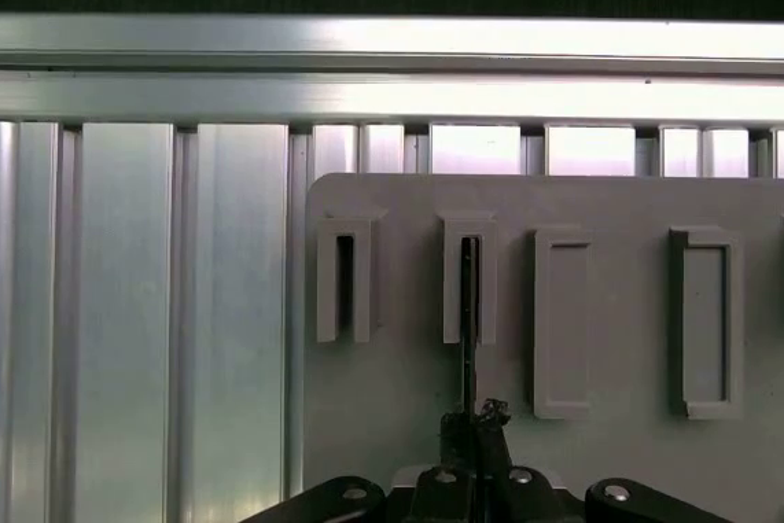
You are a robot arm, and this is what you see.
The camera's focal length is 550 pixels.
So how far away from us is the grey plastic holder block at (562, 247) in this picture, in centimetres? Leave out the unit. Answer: 17.1
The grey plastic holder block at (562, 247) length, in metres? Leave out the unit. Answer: 0.059
